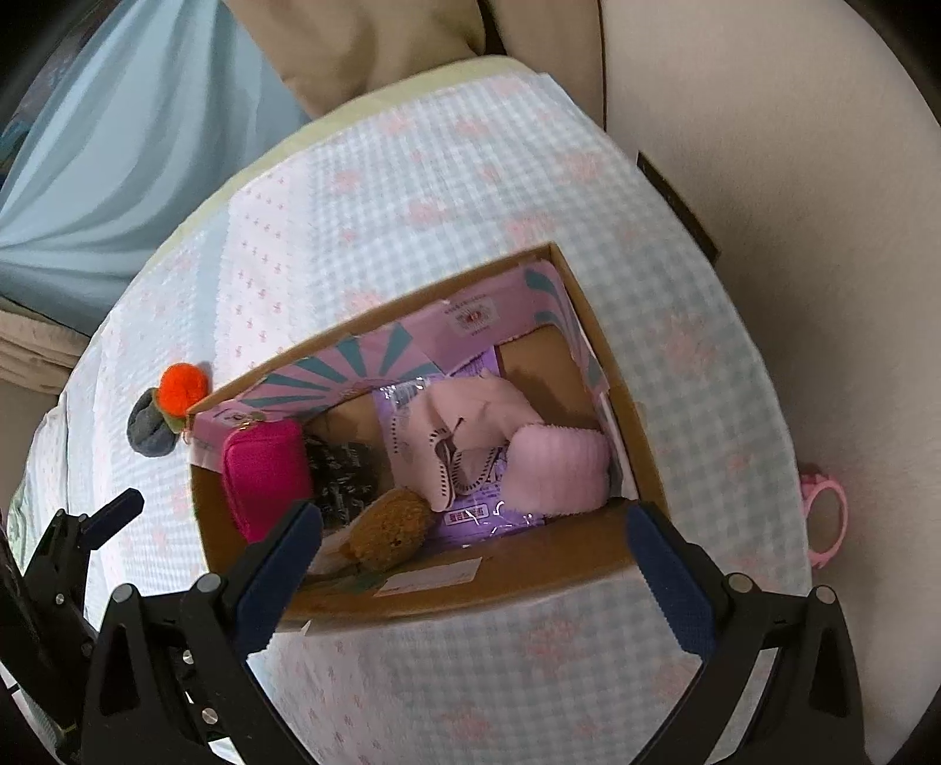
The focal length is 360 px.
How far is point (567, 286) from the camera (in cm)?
17.2
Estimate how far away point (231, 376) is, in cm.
35.5
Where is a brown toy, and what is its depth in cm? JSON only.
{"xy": [393, 527], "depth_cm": 22.6}
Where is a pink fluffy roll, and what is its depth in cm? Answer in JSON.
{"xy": [557, 468], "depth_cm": 19.5}
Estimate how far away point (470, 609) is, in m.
0.15
